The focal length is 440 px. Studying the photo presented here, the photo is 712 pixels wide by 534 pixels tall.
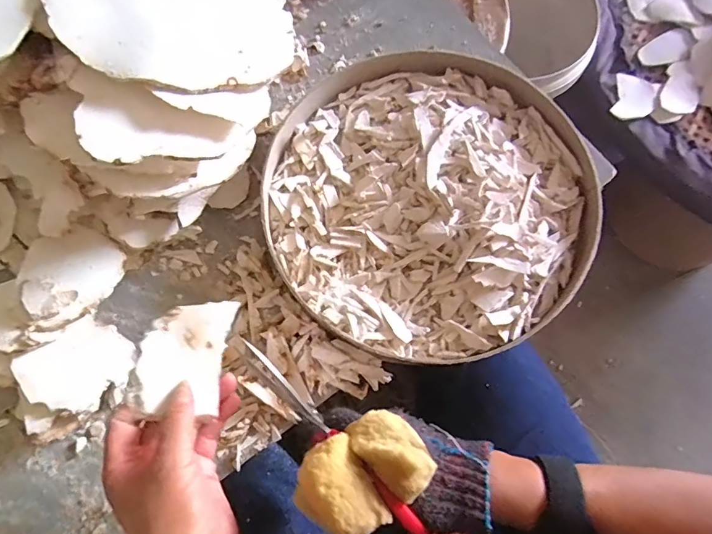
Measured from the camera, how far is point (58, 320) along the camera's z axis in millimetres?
387

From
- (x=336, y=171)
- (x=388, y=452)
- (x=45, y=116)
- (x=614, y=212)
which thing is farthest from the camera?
(x=614, y=212)

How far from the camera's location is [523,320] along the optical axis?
0.377m

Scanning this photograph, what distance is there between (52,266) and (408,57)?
0.392 metres

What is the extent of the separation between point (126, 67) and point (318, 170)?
0.582 feet

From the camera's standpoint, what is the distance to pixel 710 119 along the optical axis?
693 mm

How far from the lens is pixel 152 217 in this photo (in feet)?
1.382

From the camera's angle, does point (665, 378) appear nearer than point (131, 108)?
No

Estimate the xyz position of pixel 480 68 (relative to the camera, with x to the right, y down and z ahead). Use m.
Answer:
(0.126, -0.202, 0.447)

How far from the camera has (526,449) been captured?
43.3cm

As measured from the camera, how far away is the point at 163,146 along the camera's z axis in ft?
1.093

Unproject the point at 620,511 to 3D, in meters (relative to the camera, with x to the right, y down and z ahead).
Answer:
(0.164, 0.151, 0.273)

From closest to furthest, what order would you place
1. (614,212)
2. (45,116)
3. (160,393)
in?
(160,393), (45,116), (614,212)

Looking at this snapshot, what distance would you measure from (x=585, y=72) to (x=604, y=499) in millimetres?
700

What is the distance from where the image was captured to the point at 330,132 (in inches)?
17.69

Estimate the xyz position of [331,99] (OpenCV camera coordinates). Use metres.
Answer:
(-0.025, -0.173, 0.460)

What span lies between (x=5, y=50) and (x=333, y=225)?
27.2 cm

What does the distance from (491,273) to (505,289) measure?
0.74 inches

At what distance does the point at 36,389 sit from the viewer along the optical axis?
374mm

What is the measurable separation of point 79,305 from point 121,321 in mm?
39

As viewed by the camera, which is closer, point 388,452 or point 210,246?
point 388,452

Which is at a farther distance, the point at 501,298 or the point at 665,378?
the point at 665,378

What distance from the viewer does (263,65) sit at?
350 mm
